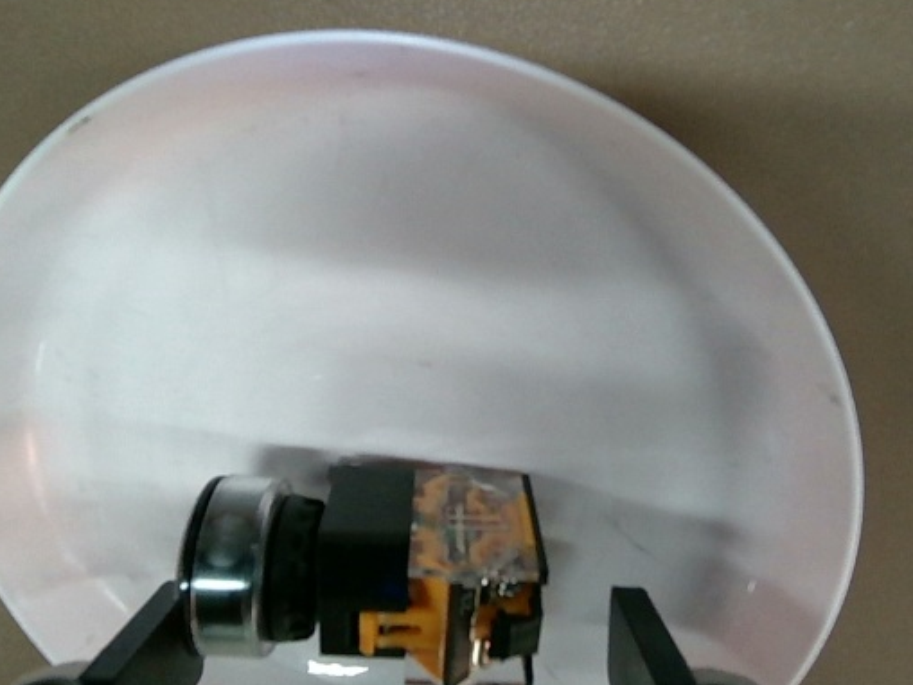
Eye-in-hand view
How does the arm need to move the fingertips, in the gripper frame, to reach the plate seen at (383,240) (inches)? Format: JSON Use signs: + is left and down and forward. -> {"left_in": 0.1, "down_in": -3.3, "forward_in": -0.8}
How far off is the switch from the hand's fingertips (inches)? Format: JSON -> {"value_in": 1.8}
